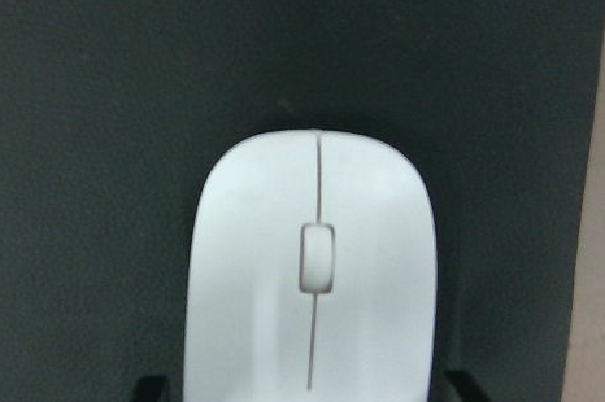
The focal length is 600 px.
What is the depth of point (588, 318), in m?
0.166
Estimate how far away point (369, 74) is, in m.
0.149
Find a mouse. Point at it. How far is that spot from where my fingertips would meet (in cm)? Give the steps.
Where the fingertips would meet: pixel (301, 400), depth ≈ 16.0 cm
Mouse: pixel (310, 309), depth ≈ 13.6 cm
Ahead = object depth - fingertip depth = 13.6 - 16.0 = -2.4 cm
Right of the fingertips ≈ 0.0 cm
Down from the fingertips ≈ -2.9 cm
Total distance = sqrt(ahead^2 + right^2 + down^2) = sqrt((-2.4)^2 + 0.0^2 + (-2.9)^2) = 3.8 cm
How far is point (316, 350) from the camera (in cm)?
13.8
